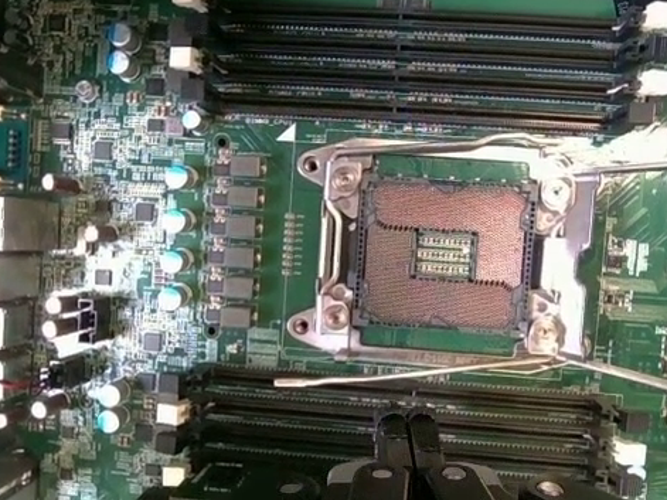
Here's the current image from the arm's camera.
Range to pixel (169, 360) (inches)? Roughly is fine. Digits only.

8

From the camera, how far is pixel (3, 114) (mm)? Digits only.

203

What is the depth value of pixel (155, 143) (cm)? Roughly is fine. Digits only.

20

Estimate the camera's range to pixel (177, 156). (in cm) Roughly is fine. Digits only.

20

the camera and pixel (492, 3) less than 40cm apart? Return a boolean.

true

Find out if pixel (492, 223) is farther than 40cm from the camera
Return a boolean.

false

